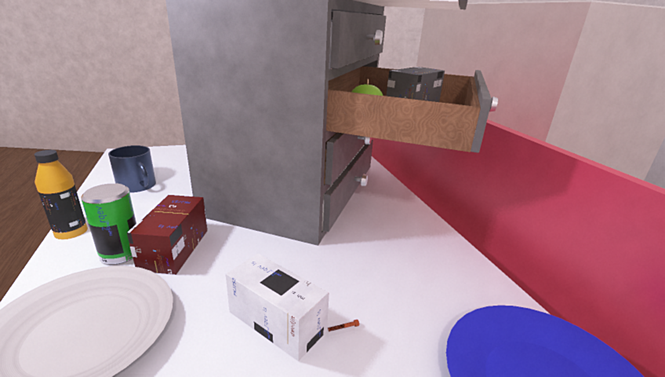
Q: What's the depth of the bottle near (59, 196) in this frame, in centimeters?
A: The camera is 60.8 centimetres from the bottle near (59, 196).
Q: Quick one: depth of the spot at (314, 209), in centimeters?
A: 63.4 centimetres.
Q: Quick one: the box near (168, 234) nearer the lens than the spot at (347, 212)?
A: Yes.
Q: Estimate the true distance between the bolt near (344, 325) and the can near (110, 221). [centimeters]
A: Straight line: 39.4 centimetres.
Q: How much distance separates the camera from the bolt near (344, 325), in centimeters?
A: I'd say 48.7 centimetres.
Q: Which sits further from the lens, the can near (110, 221) or the spot at (510, 353)?
A: My answer is the can near (110, 221).
Q: Is distance camera to the spot at (626, 196) smaller than 20 centimetres?
A: No.
Q: camera to the spot at (131, 246) distance pls
[centimeters]
A: About 55.2 centimetres from the camera.
